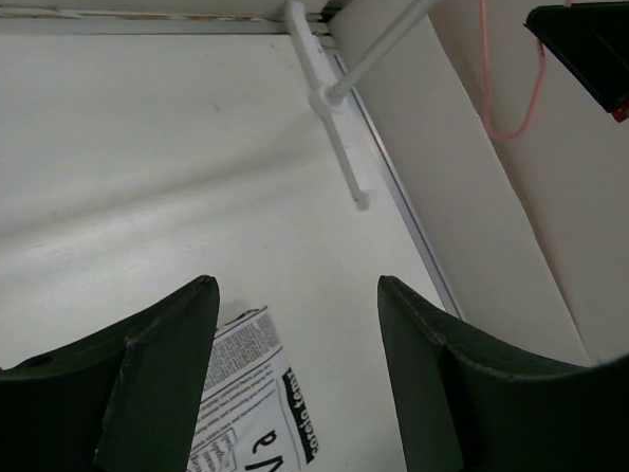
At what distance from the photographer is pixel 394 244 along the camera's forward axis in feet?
2.298

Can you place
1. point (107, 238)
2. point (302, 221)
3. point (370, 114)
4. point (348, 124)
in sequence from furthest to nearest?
point (370, 114), point (348, 124), point (302, 221), point (107, 238)

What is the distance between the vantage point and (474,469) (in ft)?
0.223

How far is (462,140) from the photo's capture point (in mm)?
724

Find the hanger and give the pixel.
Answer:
(334, 96)

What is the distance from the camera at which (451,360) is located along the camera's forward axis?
7.3 centimetres

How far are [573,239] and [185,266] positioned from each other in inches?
24.39

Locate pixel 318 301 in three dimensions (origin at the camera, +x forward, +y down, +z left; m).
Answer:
(0.577, 0.091, -0.006)

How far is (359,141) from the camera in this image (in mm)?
738

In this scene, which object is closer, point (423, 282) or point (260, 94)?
point (260, 94)

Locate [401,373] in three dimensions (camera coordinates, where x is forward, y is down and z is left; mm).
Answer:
(110, 37, -23)

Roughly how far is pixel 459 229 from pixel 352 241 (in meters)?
0.238

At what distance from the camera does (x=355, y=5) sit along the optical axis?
0.779 meters

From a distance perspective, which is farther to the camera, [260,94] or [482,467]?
[260,94]

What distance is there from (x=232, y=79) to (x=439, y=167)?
39.5 centimetres

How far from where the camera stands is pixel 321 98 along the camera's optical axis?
0.671m

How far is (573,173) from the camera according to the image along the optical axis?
66.4 centimetres
